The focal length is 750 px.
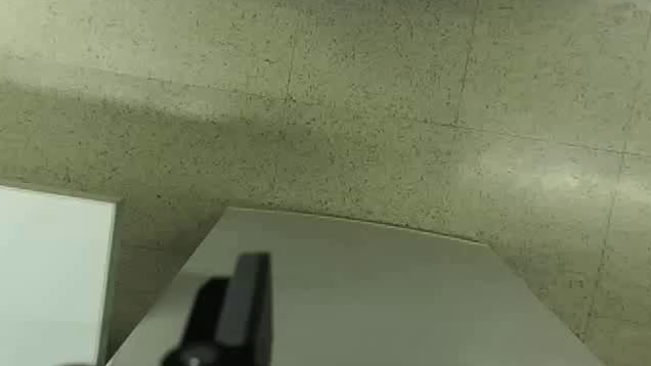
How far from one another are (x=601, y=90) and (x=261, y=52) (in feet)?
2.201

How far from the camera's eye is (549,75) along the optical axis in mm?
1468

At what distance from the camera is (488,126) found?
58.35 inches

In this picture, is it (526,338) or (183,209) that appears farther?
(183,209)

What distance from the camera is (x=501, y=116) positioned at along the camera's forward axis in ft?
4.853

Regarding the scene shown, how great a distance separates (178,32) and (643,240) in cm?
101.6

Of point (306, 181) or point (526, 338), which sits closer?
point (526, 338)

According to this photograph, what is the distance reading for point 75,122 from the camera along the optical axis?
1.524m

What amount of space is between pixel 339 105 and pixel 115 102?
450mm

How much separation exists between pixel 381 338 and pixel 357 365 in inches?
3.34

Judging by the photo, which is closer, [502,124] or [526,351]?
[526,351]

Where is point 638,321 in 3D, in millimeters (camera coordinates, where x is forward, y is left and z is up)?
(1507, -634, -282)

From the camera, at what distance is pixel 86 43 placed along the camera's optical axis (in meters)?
1.511

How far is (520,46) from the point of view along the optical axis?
1465 mm

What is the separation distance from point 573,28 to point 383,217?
52.2 centimetres

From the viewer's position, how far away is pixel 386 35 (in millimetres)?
1476

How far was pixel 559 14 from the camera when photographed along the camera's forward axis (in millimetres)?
1456

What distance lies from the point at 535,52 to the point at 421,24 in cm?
23.0

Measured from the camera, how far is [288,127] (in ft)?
4.925

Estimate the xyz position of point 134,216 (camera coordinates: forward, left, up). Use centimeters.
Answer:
(152.8, 38.7, -6.8)

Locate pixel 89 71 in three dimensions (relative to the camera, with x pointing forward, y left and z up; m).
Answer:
(1.515, 0.471, 0.224)
